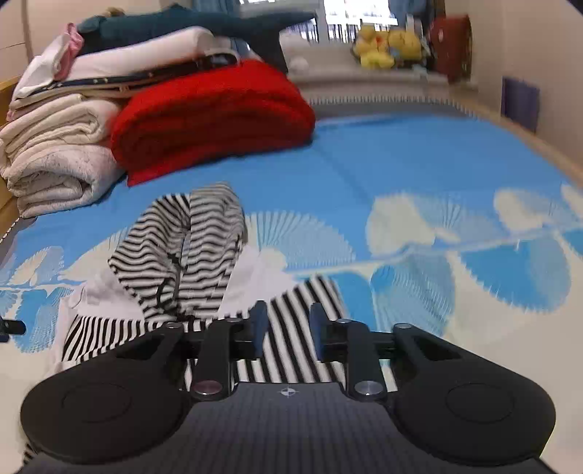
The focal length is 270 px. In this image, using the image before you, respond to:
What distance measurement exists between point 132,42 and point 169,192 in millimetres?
575

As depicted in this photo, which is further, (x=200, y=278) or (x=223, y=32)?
(x=223, y=32)

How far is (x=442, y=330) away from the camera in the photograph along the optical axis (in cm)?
29.1

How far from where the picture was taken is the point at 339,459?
0.120 feet

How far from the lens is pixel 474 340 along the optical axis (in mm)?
270

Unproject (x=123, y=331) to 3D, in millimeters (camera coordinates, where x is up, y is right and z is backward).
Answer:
(-127, -242, -333)

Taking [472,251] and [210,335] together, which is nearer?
[210,335]

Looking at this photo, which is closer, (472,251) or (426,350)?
(426,350)

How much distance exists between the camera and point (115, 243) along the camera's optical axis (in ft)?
1.639

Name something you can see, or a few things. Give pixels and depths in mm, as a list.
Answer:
- small black-and-white striped hooded garment [182,255]: 429 mm
- folded red blanket [211,117]: 629 mm

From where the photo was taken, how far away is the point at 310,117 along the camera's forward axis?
708mm

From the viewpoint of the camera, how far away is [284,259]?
1.398 ft

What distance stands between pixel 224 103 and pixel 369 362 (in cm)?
68.1

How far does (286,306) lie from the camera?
34.7 cm

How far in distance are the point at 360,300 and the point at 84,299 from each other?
456 mm

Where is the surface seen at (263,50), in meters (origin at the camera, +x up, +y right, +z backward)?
(0.627, -0.080, -0.723)

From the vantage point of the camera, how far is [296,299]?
352 mm

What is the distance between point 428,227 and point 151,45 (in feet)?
2.840
